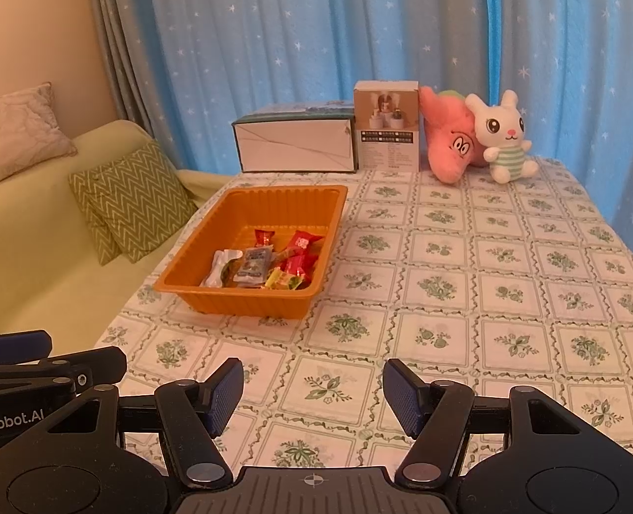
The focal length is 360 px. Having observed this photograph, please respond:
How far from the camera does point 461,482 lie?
0.051m

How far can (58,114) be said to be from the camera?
1256 mm

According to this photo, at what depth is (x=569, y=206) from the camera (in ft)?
1.958

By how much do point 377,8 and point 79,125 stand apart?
135.9 cm

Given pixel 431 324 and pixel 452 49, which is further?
pixel 452 49

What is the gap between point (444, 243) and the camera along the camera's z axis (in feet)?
1.795

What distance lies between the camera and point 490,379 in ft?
1.128

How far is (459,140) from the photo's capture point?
705 mm

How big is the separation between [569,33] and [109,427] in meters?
1.045

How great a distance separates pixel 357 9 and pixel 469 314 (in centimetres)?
91.8

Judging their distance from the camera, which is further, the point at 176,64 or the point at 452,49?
the point at 176,64

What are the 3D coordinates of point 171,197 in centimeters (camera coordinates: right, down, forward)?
(-56.8, -23.7, 136.0)

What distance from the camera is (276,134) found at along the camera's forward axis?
2.583ft

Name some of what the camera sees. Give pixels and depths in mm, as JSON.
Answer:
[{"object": "orange tray", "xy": [216, 228], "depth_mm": 578}, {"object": "silver bone-shaped pack", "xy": [218, 268], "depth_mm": 521}]

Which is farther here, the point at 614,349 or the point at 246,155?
the point at 246,155

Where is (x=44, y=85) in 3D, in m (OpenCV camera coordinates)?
(-1.173, -0.771, 1.150)

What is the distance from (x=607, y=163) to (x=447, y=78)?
50.2 cm

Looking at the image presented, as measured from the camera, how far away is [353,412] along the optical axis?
0.341 metres
